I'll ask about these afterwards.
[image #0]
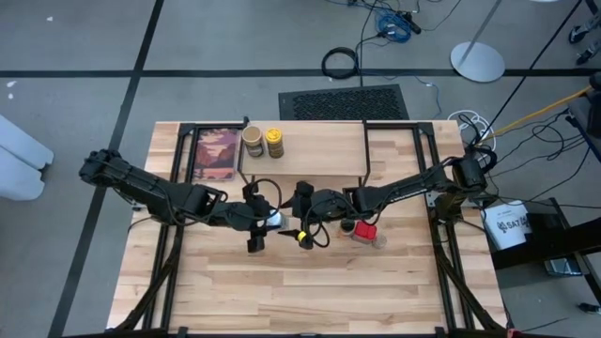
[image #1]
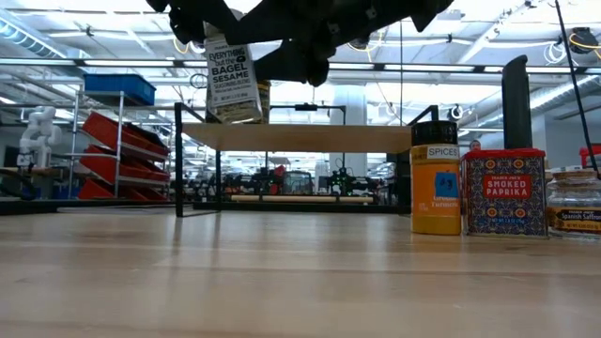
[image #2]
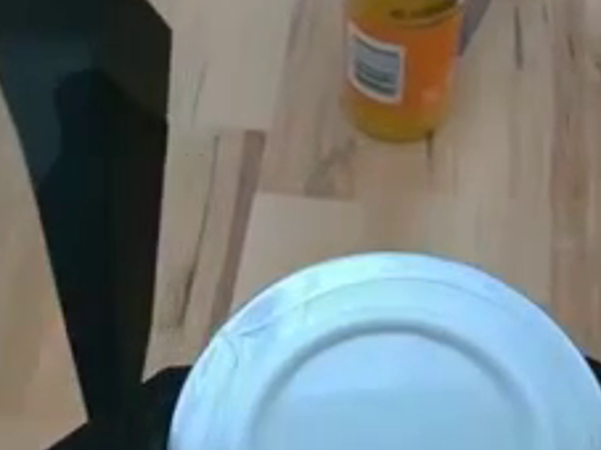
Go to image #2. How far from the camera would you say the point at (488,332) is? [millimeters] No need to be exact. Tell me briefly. Depth: 86mm.
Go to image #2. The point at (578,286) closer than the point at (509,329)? Nope.
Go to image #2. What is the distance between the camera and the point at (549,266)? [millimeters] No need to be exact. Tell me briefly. The camera is 335mm from the point at (549,266).
